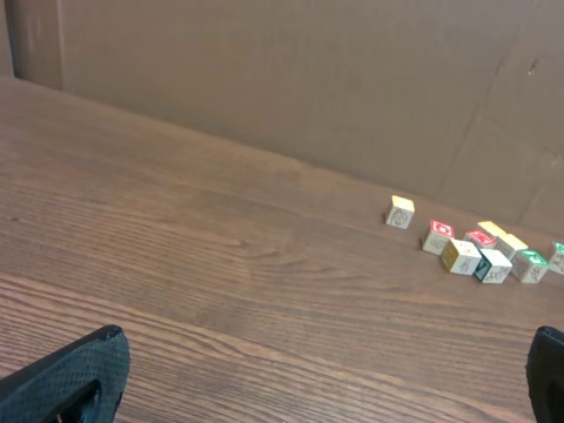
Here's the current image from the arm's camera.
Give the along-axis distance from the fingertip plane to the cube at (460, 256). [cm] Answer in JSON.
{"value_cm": 30.4}

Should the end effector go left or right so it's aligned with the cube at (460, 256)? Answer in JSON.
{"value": "right"}

